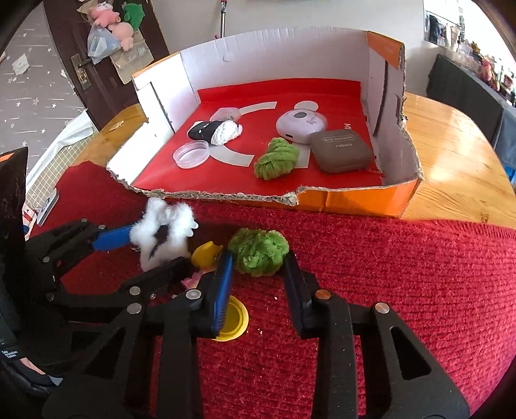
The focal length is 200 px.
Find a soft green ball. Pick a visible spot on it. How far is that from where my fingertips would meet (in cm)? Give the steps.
Where the fingertips would meet: pixel (257, 260), depth ≈ 12.9 cm
Soft green ball: pixel (260, 250), depth ≈ 10.6 cm
Forward = object depth − fingertip depth = 10.6 − 12.9 = -2.3 cm
Right of the fingertips ≈ 0.1 cm
Down from the fingertips ≈ -1.2 cm
Total distance = √(forward² + right² + down²) = √((-2.3)² + 0.1² + (-1.2)²) = 2.6 cm
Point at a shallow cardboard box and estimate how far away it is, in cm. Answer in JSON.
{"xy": [371, 58], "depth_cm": 15.7}
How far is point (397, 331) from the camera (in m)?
0.050
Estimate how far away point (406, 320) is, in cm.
8.2
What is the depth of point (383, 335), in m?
0.048
